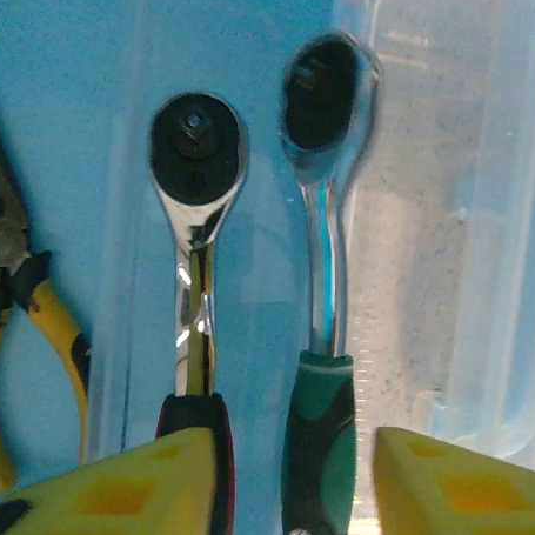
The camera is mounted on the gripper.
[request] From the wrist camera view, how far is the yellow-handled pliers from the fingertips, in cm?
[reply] about 15.1 centimeters
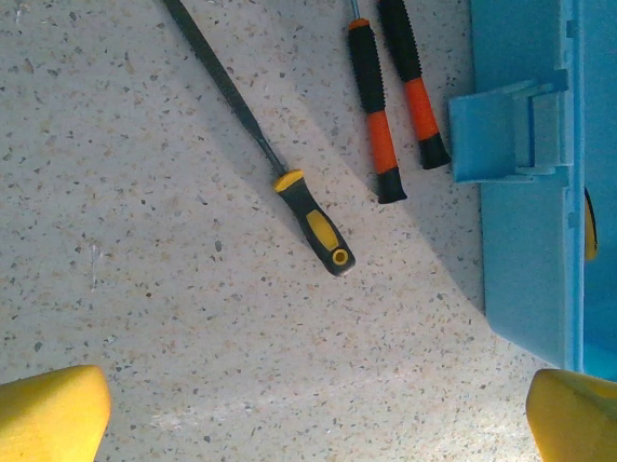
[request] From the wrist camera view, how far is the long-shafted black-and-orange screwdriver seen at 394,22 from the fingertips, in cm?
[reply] about 19.2 centimeters
